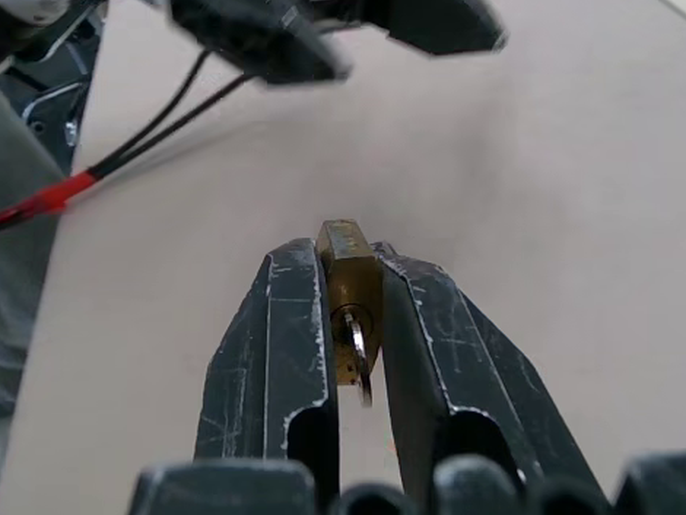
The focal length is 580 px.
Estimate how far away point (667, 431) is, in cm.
18.5
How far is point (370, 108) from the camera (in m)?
0.34
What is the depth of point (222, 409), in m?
0.06
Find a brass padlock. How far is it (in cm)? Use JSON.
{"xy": [346, 270], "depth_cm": 9.0}
